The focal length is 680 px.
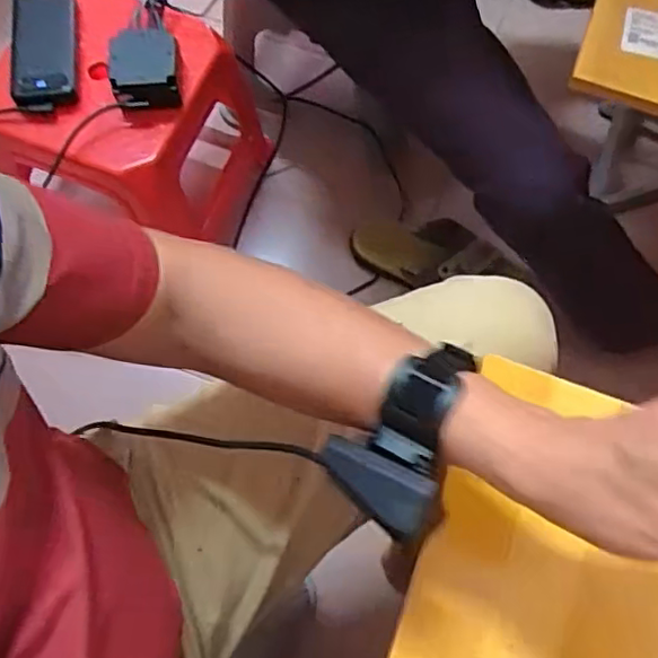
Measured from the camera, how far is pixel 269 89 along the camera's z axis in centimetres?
100.0

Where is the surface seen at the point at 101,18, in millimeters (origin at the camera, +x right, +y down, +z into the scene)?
(-301, -411, 906)

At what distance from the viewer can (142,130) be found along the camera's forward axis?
0.811 m

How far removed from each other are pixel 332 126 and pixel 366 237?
0.178 m

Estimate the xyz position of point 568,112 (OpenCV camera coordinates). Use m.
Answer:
(0.407, -0.369, 1.134)

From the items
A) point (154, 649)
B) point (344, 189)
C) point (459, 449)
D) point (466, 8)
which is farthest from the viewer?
point (344, 189)

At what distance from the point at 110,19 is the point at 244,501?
0.708m

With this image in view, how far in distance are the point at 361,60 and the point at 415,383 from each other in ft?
1.791

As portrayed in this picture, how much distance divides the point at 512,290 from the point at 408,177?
490 millimetres

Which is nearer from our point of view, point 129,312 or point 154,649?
point 129,312

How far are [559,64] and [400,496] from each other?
1.039 metres

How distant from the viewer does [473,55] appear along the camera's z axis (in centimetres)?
73.4

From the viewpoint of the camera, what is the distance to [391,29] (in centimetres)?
76.3

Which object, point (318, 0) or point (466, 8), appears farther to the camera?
point (318, 0)

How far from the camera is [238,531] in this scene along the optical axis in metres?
0.500

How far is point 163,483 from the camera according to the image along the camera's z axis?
50.0 cm

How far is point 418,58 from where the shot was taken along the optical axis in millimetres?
756

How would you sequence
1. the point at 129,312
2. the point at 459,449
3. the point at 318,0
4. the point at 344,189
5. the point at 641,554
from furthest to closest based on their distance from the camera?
the point at 344,189 → the point at 318,0 → the point at 129,312 → the point at 459,449 → the point at 641,554

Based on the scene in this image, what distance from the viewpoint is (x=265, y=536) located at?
0.499m

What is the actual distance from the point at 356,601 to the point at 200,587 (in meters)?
0.416

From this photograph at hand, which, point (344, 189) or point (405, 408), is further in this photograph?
point (344, 189)

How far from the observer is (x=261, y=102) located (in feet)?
3.353

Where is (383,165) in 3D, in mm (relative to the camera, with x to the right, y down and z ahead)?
(81, -244, 1004)
